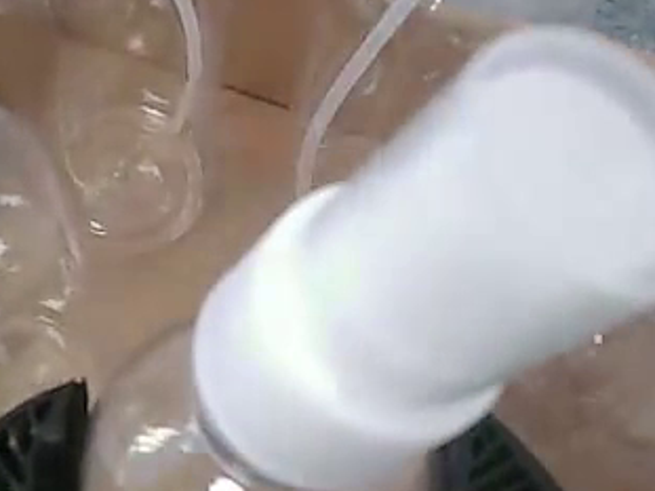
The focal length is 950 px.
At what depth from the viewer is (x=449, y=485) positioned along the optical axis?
0.11m

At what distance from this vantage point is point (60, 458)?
0.389ft

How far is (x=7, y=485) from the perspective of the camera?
0.11 m

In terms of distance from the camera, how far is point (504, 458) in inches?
4.78

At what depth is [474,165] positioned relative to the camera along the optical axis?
0.226 ft
